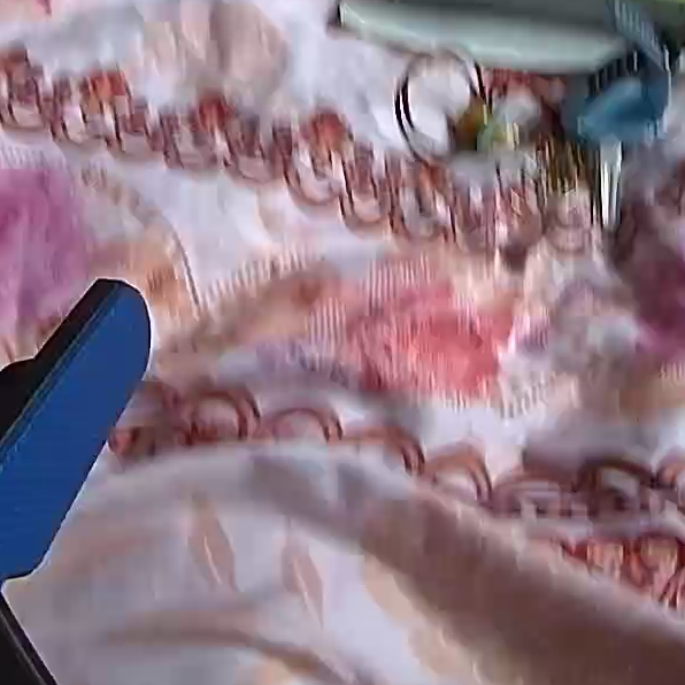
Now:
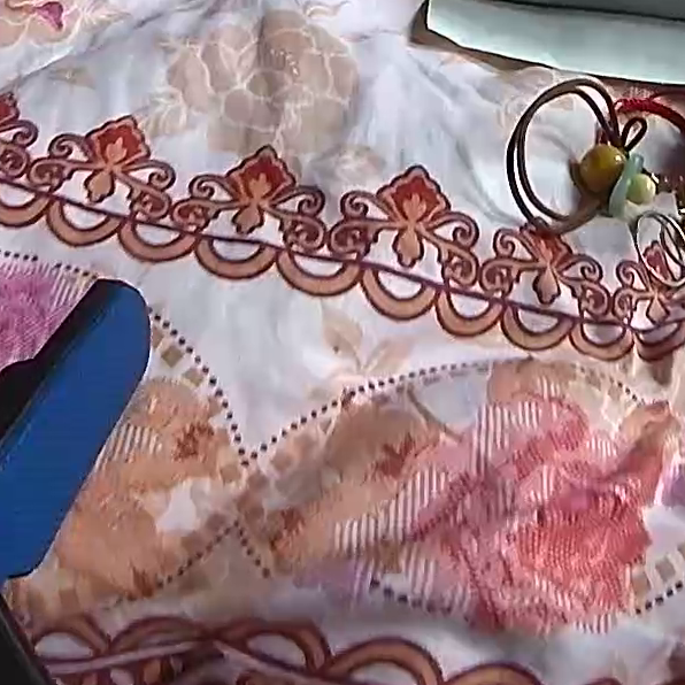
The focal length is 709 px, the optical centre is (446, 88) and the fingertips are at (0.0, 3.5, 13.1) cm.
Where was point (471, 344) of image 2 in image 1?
[367, 232]
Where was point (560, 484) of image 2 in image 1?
[430, 311]
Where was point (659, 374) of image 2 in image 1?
[515, 267]
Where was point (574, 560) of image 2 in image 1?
[440, 360]
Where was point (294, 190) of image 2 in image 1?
[237, 120]
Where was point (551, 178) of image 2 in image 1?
[433, 129]
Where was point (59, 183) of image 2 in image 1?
[60, 109]
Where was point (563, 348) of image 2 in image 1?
[438, 241]
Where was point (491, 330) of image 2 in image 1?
[382, 222]
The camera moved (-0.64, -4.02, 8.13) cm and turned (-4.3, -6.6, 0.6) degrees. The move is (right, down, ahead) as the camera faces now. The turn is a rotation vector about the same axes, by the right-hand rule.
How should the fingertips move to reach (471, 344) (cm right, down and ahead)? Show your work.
In image 1: (367, 232)
Lens distortion: small
Corrected for the turn = (367, 232) rotated by (4.3, 6.6, -0.6) degrees = (451, 177)
Shift in y = 177 − 344 = -167 px
Pixels from centre = 177 − 88 = 89 px
Depth = (focal length × move down − pixels from centre × move ahead) / shift = (709 × (-4.02) − 89 × 8.13) / (-167) = (-2850.18 − 723.57) / (-167) = -3573.75 / (-167) = 21.4 cm
Right of the camera ≈ 0.8 cm
Down from the camera ≈ 8.1 cm
From the fingertips = (right, down, depth) − fingertips = (0.8, 8.1, 21.4) − (0.0, 3.5, 13.1) = (0.8, 4.6, 8.3) cm
Between the fingers? no
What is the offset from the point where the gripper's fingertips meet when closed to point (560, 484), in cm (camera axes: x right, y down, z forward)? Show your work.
In image 1: (430, 311)
Lens distortion: too large to triangulate
Depth ≈ 16.2 cm
Right of the camera ≈ 3.0 cm
Down from the camera ≈ 10.3 cm
From the fingertips = (right, down, depth) − fingertips = (3.0, 10.3, 16.2) − (0.0, 3.5, 13.1) = (3.0, 6.8, 3.1) cm
Between the fingers? no
